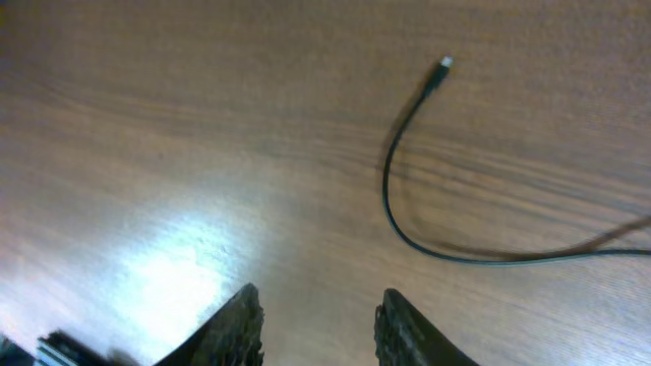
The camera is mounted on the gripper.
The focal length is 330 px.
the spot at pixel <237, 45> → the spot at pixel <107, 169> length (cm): 23.3
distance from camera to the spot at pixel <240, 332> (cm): 7.6
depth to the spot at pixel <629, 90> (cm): 21.1
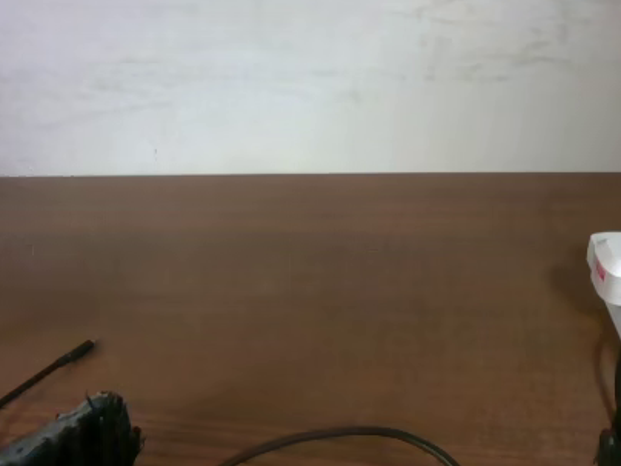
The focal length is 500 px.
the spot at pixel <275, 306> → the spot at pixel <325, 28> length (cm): 32.2
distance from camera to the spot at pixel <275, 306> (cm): 41.1
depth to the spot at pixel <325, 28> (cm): 55.4
